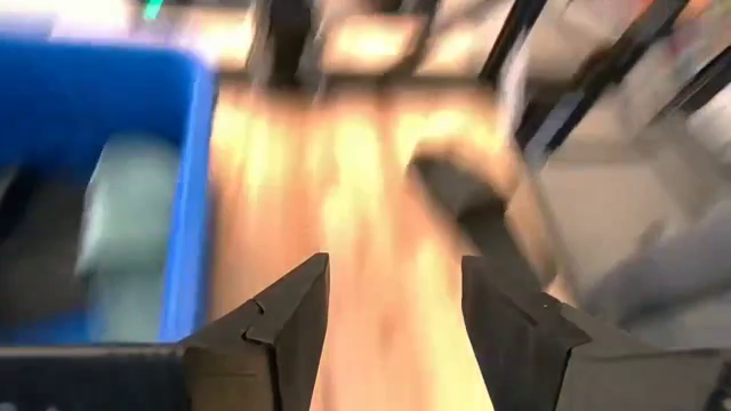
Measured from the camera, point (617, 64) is 65.1 centimeters away.
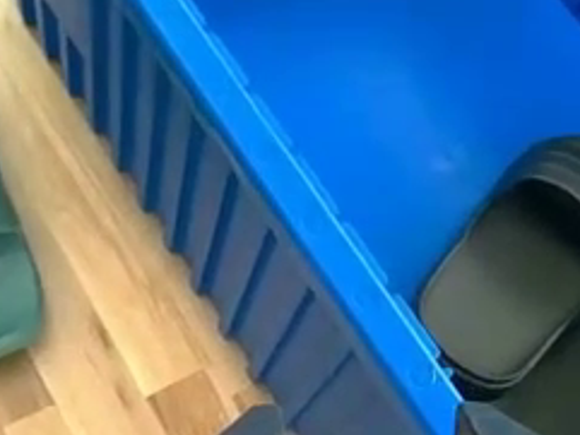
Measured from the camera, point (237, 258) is 38.8 centimeters away.
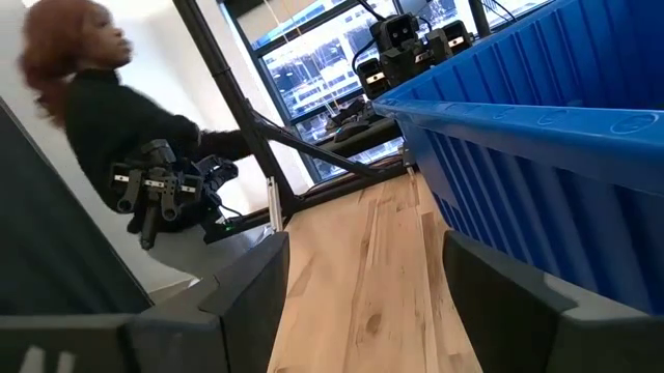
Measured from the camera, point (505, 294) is 7.3 centimeters away.
